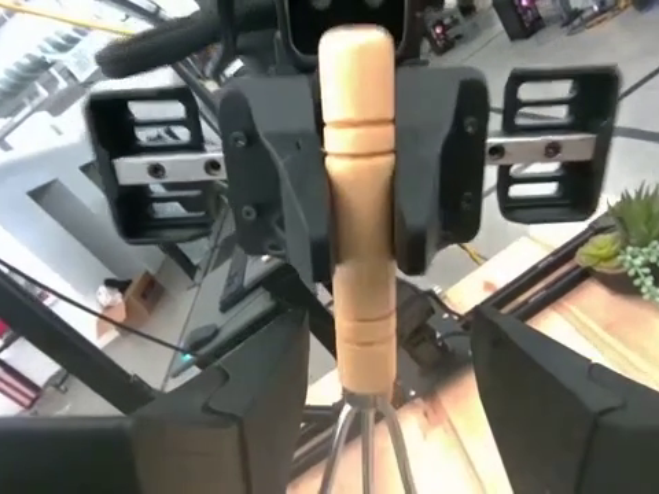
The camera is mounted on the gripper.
the wooden-handled hand rake at pixel x=357, y=206 in-plane end effector correction = left 1 cm and up 3 cm
the wooden-handled hand rake at pixel x=357, y=206 z-depth = 11 cm
